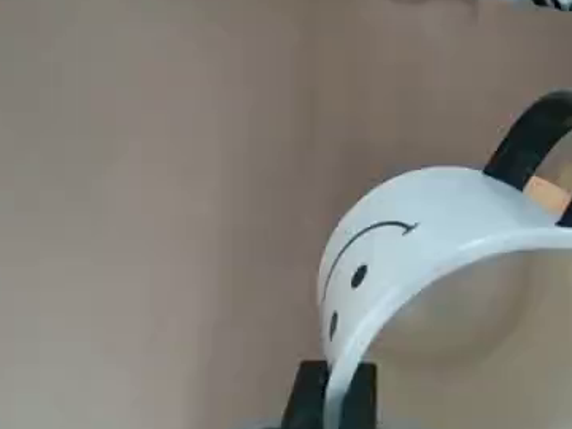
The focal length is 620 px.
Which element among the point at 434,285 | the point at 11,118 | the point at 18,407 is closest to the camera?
the point at 434,285

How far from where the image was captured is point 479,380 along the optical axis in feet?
0.694

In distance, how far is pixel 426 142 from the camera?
0.423 metres

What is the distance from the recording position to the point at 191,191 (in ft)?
1.334

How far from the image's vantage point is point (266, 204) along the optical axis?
0.408 meters

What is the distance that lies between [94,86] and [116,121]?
27 mm

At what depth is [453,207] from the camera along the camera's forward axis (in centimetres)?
15.5

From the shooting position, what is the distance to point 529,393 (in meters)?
0.196

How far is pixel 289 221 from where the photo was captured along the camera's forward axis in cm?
40.7

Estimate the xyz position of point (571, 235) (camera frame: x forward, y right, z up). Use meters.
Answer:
(0.131, 0.064, -0.005)

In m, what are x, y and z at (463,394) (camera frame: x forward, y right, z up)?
(0.209, 0.061, -0.063)

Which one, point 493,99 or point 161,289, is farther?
point 493,99

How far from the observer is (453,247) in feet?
0.435

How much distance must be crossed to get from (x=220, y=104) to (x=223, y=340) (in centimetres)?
15.4

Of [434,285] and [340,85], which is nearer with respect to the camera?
[434,285]

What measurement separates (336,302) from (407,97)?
11.57 inches

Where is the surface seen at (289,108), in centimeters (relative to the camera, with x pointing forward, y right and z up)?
(42.1, 0.3, 7.2)

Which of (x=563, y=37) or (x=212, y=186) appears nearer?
(x=212, y=186)

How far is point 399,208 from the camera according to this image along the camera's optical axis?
172mm

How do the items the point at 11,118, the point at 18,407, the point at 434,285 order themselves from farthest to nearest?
the point at 11,118, the point at 18,407, the point at 434,285

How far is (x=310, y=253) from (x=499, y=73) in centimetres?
19.3

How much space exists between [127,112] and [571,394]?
32.2 cm
